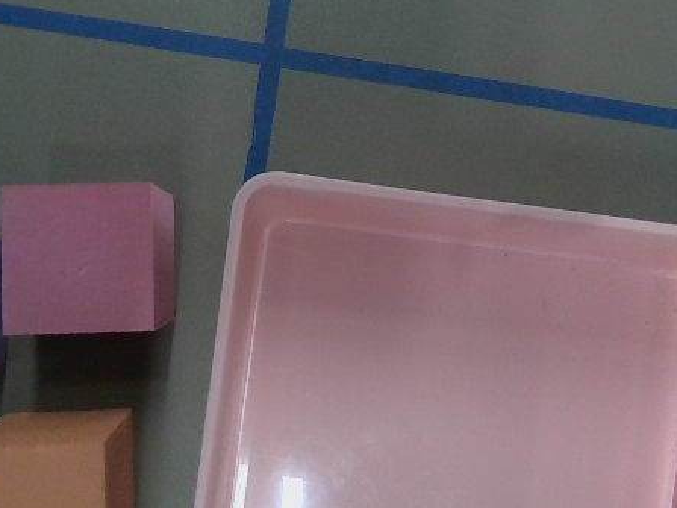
**Question:** What's the depth to pixel (196, 467)?
**Answer:** 0.343 m.

**Question:** What's the camera depth reading for pixel (433, 146)?
**Answer:** 0.355 m.

**Question:** Tell me if pixel (433, 17) is beyond 0.2 m from the camera.
**Answer:** Yes.

**Question:** what is distance of pixel (129, 55) to the camera
**Answer:** 0.339 m.

**Question:** What's the spatial distance between pixel (433, 146) and pixel (506, 134)?
**Answer:** 0.038 m.

**Question:** How far does the camera sit from pixel (336, 109)?
**Answer:** 0.350 m.

**Question:** Can you tell how far pixel (237, 495) is from the camera?
**Answer:** 0.344 m.

